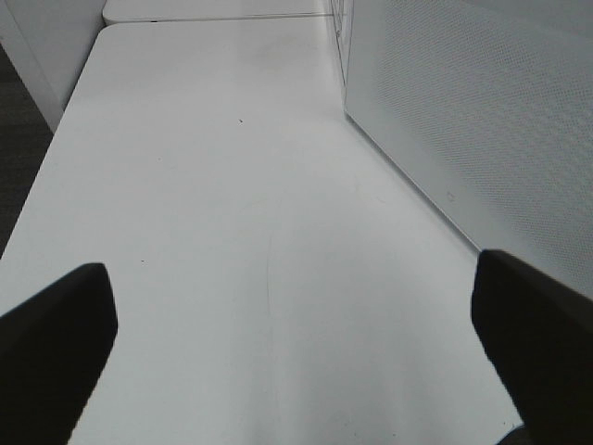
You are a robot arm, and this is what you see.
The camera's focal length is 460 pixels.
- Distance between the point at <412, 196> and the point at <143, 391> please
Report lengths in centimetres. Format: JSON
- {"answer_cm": 29.5}
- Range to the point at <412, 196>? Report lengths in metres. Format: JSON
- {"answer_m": 0.456}
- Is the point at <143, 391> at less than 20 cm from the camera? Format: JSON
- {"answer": false}
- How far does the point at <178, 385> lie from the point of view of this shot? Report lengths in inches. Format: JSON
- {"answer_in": 13.4}
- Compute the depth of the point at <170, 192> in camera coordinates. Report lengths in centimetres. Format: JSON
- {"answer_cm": 47.0}
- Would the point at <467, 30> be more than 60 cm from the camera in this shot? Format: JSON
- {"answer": false}
